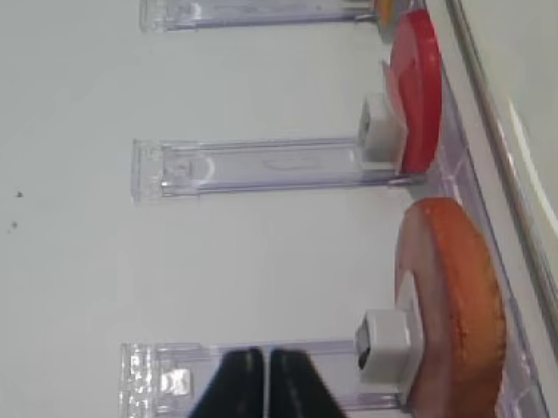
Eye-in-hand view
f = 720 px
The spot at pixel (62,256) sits 0.36 m from the camera.
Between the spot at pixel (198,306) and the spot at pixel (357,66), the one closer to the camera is the spot at pixel (198,306).
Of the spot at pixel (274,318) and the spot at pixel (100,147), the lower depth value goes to the spot at pixel (274,318).
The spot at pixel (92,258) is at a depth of 0.36 m.
